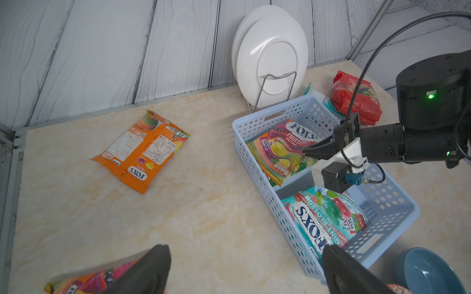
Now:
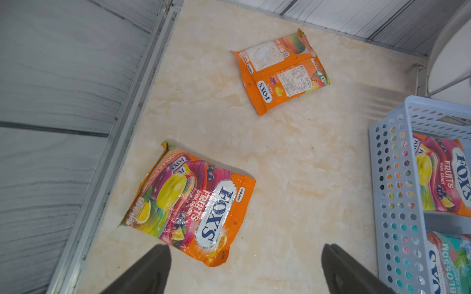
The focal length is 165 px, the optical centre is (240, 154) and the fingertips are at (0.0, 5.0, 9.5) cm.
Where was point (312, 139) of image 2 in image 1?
[197, 182]
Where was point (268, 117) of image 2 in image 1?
[152, 190]
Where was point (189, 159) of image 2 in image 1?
[81, 283]
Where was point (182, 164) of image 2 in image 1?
[75, 292]
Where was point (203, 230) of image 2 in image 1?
out of view
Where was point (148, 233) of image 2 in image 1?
out of view
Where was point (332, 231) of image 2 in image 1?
[245, 241]
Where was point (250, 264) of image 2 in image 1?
out of view
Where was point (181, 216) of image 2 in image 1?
out of view
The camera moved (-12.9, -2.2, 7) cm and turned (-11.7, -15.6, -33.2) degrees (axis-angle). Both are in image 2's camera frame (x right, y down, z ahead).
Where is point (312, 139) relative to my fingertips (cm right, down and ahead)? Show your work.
In image 1: (197, 182)
Lens distortion: small
Without the rotation = (197, 182) rotated by (11.7, 15.6, 33.2) degrees = (242, 135)
Parallax in x = 242 - 312 = -70 px
Pixels from centre = 242 - 240 = 2 px
Depth = (focal length * move right - pixels from centre * move ahead) / parallax = (165 * (-12.9) - 2 * 7) / (-70) = (-2128.5 - 14) / (-70) = -2142.5 / (-70) = 30.6 cm
Right of the camera ~ 13.2 cm
Down from the camera ~ -2.7 cm
From the fingertips = (right, down, depth) - fingertips = (13.2, -2.7, 30.6) - (0.0, 5.0, 9.5) = (13.2, -7.7, 21.1) cm
Between the fingers? no
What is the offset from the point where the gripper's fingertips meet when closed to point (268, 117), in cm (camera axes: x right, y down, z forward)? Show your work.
In image 1: (152, 190)
Lens distortion: small
Without the rotation = (152, 190) rotated by (11.7, 15.6, 33.2) degrees = (206, 119)
Parallax in x = 206 - 268 = -62 px
Pixels from centre = 206 - 240 = -34 px
Depth = (focal length * move right - pixels from centre * move ahead) / parallax = (165 * (-12.9) - (-34) * 7) / (-62) = (-2128.5 - (-238)) / (-62) = -1890.5 / (-62) = 30.5 cm
Right of the camera ~ 5.1 cm
Down from the camera ~ -6.4 cm
From the fingertips = (right, down, depth) - fingertips = (5.1, -6.4, 30.5) - (0.0, 5.0, 9.5) = (5.1, -11.4, 21.0) cm
Between the fingers? no
